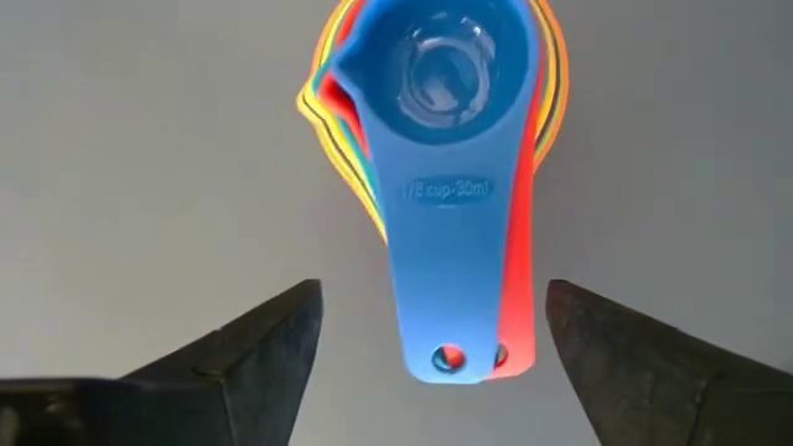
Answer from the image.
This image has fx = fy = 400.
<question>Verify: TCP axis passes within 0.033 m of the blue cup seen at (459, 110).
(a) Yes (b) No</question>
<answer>b</answer>
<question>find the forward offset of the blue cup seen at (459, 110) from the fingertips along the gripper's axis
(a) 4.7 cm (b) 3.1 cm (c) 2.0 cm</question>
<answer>c</answer>
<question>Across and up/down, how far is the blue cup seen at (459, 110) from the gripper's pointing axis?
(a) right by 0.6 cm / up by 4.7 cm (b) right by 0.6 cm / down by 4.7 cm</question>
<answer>a</answer>
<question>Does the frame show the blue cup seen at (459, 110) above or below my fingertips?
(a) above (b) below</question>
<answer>a</answer>
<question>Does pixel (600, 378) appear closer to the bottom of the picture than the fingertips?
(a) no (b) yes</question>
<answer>b</answer>
